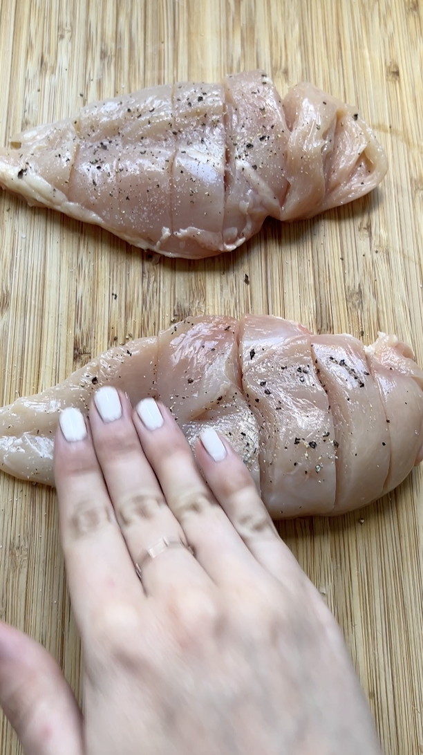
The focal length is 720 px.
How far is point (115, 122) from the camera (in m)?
0.342
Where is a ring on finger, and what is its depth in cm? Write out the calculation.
Pixel: (160, 550)
Edge pixels: (135, 565), (182, 540)
Size in the image = sqrt((182 - 135)^2 + (565 - 540)^2) = 53 px
Physical size ≈ 1.8 cm
Depth = focal length * physical size / size in the image = 720 * 1.8 / 53 = 24.5 cm
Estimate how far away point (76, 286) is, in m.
0.345
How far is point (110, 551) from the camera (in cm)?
24.8
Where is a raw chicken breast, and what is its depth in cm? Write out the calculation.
Pixel: (289, 417)
Edge pixels: (269, 317), (308, 514)
Size in the image = sqrt((308 - 269)^2 + (514 - 317)^2) = 201 px
Physical size ≈ 8.4 cm
Depth = focal length * physical size / size in the image = 720 * 8.4 / 201 = 30.1 cm
